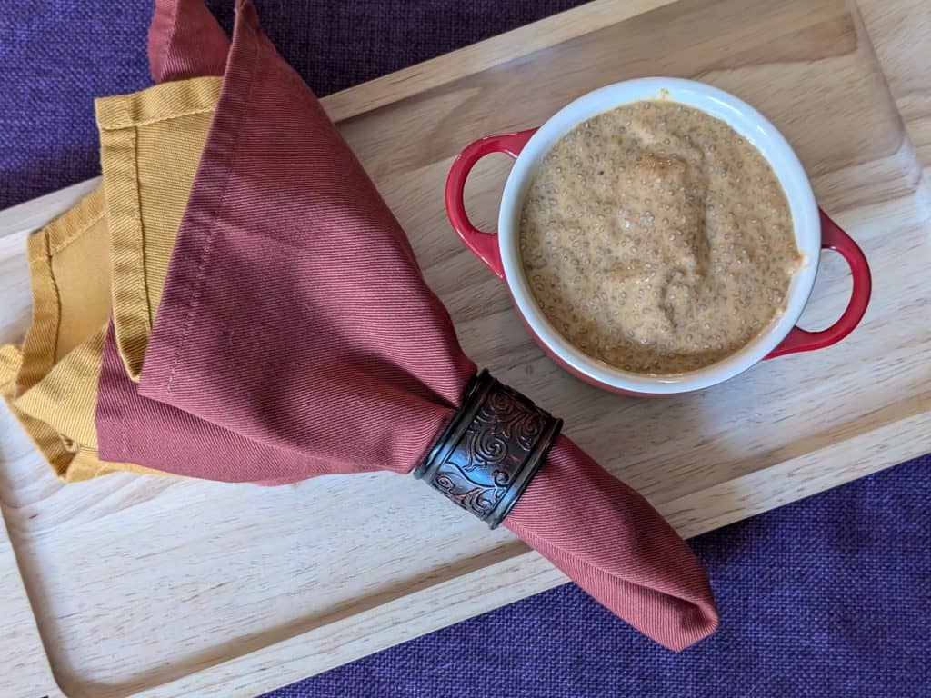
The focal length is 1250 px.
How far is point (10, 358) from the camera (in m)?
0.441
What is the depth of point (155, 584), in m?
0.448
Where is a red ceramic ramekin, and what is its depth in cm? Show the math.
Position in the image: (744, 125)
Opposite edges: (446, 182), (870, 285)
Apparent size = √((870 − 446)² + (285 − 182)²) = 436 px
Actual size ≈ 14.0 cm
Depth = focal length × actual size ÷ apparent size = 1250 × 14.0 ÷ 436 = 40.1 cm
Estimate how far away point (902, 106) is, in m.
0.450
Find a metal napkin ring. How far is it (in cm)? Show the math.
Position in the image: (490, 449)
Opposite edges: (458, 503), (521, 394)
Apparent size = √((521 − 458)² + (503 − 394)²) = 126 px
Actual size ≈ 4.0 cm
Depth = focal length × actual size ÷ apparent size = 1250 × 4.0 ÷ 126 = 39.7 cm
